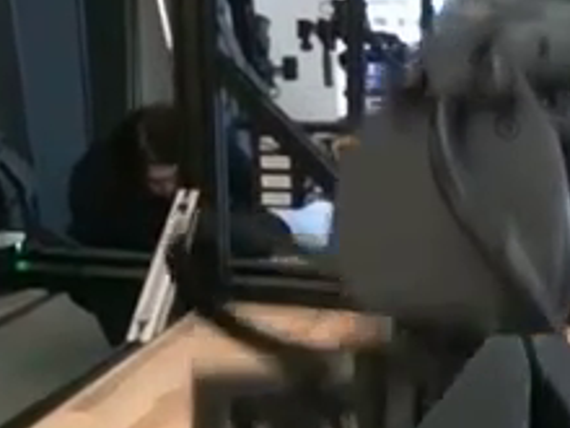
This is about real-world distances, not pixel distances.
Prompt: For the log: distance between point (125, 354) and point (389, 133)? Roughly is fine. Reply in plain English.
Response: A string stretched from point (125, 354) to point (389, 133) would measure 54 cm.

Prompt: From where this photo was taken, how far away is point (84, 35)? Roughly is fine. Reply in plain English.
Response: Judging by eye, point (84, 35) is 389 cm from the camera.

Prompt: What's the distance from my viewpoint to point (138, 341)? Roughly is fine. Reply in plain English.
Response: The camera is separated from point (138, 341) by 74 cm.

Prompt: How far does point (125, 354) lie from the point of view of this shot? Roughly is fine. Reply in plain English.
Response: Point (125, 354) sits 72 cm from the camera.

